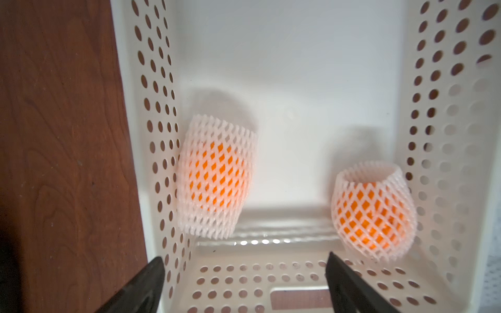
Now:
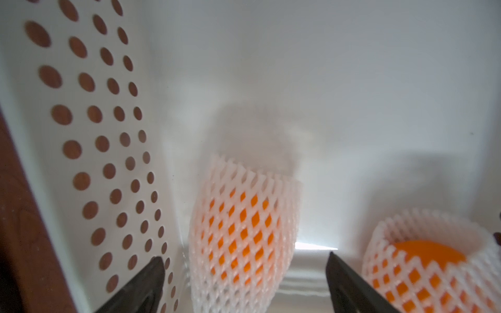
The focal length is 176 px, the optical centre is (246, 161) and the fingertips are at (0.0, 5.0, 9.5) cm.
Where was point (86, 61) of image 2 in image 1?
[148, 8]
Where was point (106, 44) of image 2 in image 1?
[156, 4]
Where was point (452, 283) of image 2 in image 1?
[380, 193]
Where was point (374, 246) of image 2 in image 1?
[337, 188]
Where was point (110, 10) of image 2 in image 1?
out of view
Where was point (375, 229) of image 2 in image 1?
[337, 177]
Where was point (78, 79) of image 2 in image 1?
[145, 17]
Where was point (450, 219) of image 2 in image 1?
[379, 164]
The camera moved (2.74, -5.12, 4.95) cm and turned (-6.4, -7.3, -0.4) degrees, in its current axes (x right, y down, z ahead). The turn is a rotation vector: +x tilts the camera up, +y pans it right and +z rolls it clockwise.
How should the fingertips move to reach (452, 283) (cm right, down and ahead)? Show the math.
In image 1: (380, 193)
Lens distortion: small
Corrected for the turn = (380, 193) rotated by (6.4, 7.3, 0.4) degrees = (417, 177)
Shift in y = 177 - 283 = -106 px
Pixels from centre = 177 - 161 = 16 px
Depth = (focal length · move down - pixels from centre · move ahead) / shift = (176 · (-5.12) - 16 · 4.95) / (-106) = (-901.12 - 79.2) / (-106) = -980.32 / (-106) = 9.2 cm
Right of the camera ≈ 10.8 cm
Down from the camera ≈ 6.0 cm
Offset = (right, down, depth) - fingertips = (10.8, 6.0, 9.2) - (0.0, 5.0, 9.5) = (10.8, 1.0, -0.3) cm
If I closed now, would that point be between the fingertips? no
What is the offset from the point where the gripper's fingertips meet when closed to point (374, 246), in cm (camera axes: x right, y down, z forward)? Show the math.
In image 1: (337, 188)
Lens distortion: small
Corrected for the turn = (337, 188) rotated by (6.4, 7.3, 0.4) degrees = (366, 170)
Shift in y = 170 - 246 = -76 px
Pixels from centre = 170 - 161 = 9 px
Depth = (focal length · move down - pixels from centre · move ahead) / shift = (176 · (-5.12) - 9 · 4.95) / (-76) = (-901.12 - 44.55) / (-76) = -945.67 / (-76) = 12.4 cm
Right of the camera ≈ 9.1 cm
Down from the camera ≈ 5.6 cm
Offset = (right, down, depth) - fingertips = (9.1, 5.6, 12.4) - (0.0, 5.0, 9.5) = (9.1, 0.6, 2.9) cm
If I closed now, would that point be between the fingertips? no
